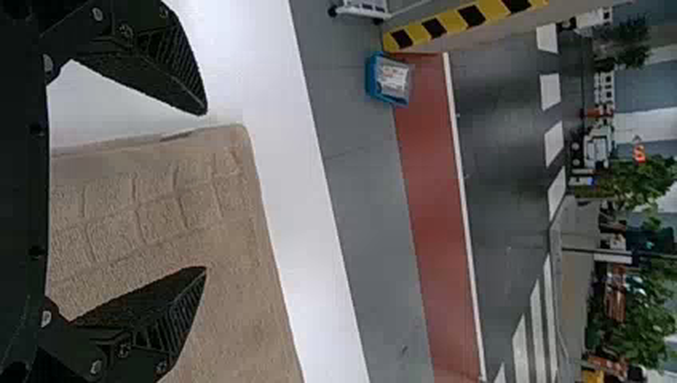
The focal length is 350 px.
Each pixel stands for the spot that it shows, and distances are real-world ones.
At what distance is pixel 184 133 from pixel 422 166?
212.3 centimetres

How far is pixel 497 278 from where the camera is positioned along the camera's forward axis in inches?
134.38

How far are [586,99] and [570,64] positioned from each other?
243.2 centimetres

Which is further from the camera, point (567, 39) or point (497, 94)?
point (567, 39)

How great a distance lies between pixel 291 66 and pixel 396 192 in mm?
1727

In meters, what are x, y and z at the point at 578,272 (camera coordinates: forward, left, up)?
(7.309, -5.122, -1.752)

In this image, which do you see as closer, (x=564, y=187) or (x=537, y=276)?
(x=537, y=276)

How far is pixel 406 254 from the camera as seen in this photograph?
2083 mm

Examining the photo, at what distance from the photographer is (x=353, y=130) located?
1.724 metres

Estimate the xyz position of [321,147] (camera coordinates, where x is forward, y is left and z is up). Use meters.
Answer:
(1.542, 0.076, 0.189)

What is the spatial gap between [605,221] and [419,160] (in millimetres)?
8440

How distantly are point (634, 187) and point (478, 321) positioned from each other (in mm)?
6383

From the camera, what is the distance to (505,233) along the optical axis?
12.091 feet

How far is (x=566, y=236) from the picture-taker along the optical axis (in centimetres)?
638.1

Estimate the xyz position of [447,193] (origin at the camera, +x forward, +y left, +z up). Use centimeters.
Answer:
(256.9, -81.0, -2.8)

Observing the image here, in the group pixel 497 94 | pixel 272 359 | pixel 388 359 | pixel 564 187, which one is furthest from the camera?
pixel 564 187

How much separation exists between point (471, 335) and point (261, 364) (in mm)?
3000

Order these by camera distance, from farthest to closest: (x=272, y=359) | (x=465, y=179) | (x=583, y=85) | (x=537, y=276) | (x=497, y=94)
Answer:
(x=583, y=85), (x=537, y=276), (x=497, y=94), (x=465, y=179), (x=272, y=359)

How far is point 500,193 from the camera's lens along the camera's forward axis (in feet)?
11.806

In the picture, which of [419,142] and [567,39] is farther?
[567,39]

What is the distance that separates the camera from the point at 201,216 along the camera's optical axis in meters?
0.267

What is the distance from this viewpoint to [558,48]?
679.0cm

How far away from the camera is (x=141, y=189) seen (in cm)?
23.4
